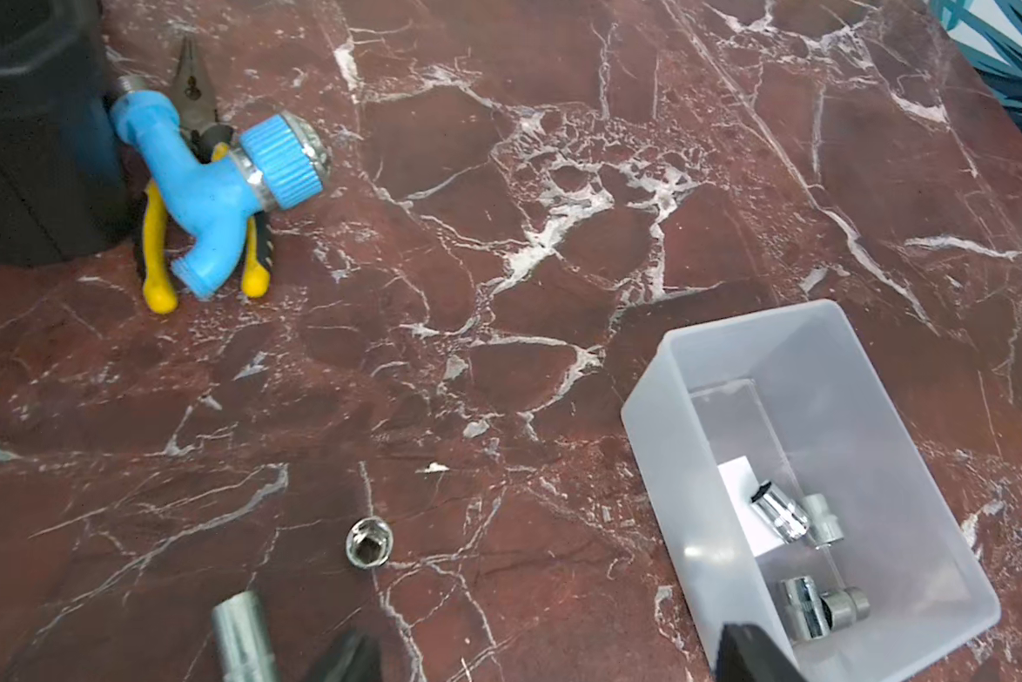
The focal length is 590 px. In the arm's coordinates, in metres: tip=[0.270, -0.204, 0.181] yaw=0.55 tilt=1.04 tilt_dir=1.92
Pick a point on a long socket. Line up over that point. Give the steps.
Long socket: at (246, 668)
Going straight down, the gripper lands at: (409, 677)
Offset right in the picture ≈ -0.059 m
Offset up in the picture ≈ 0.002 m
Picture right, in the arm's axes = (cos(yaw), sin(yaw)) = (cos(0.55), sin(0.55)) = (0.853, 0.523)
Picture up, in the arm's axes = (-sin(yaw), cos(yaw)) = (-0.523, 0.853)
Move = offset right × picture right + offset up × picture up = -0.059 × (0.853, 0.523) + 0.002 × (-0.523, 0.853) = (-0.051, -0.029) m
New position = tip + move = (0.270, -0.204) + (-0.051, -0.029) = (0.219, -0.233) m
Length of the move = √((-0.051)² + (-0.029)²) = 0.059 m
Lined up already (within 0.02 m)? 0.059 ≥ 0.02, so no
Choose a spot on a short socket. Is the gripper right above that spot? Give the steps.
Short socket: at (367, 543)
Going straight down, the gripper lands at: (409, 677)
Offset right in the picture ≈ -0.023 m
Offset up in the picture ≈ 0.046 m
Picture right, in the arm's axes = (cos(yaw), sin(yaw)) = (cos(0.55), sin(0.55)) = (0.853, 0.523)
Picture up, in the arm's axes = (-sin(yaw), cos(yaw)) = (-0.523, 0.853)
Move = offset right × picture right + offset up × picture up = -0.023 × (0.853, 0.523) + 0.046 × (-0.523, 0.853) = (-0.044, 0.027) m
New position = tip + move = (0.270, -0.204) + (-0.044, 0.027) = (0.226, -0.177) m
Length of the move = √((-0.044)² + 0.027²) = 0.052 m
Lined up (within 0.02 m)? 0.052 ≥ 0.02, so no
